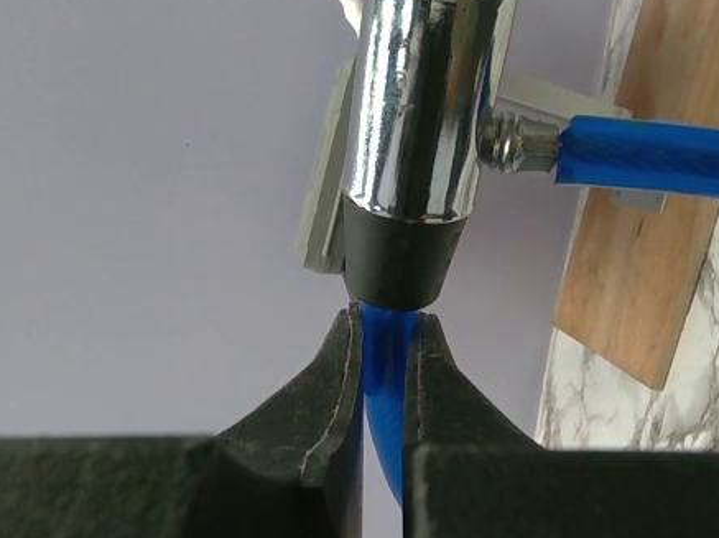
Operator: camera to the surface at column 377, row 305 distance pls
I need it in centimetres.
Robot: 12.6 cm.
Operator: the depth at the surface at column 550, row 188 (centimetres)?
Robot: 83.1 cm.
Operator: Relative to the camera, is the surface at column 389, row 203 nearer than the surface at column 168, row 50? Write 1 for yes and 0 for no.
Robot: 1
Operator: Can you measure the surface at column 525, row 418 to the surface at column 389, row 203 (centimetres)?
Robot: 79.9 cm.
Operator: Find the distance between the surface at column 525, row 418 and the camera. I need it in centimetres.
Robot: 85.1 cm.
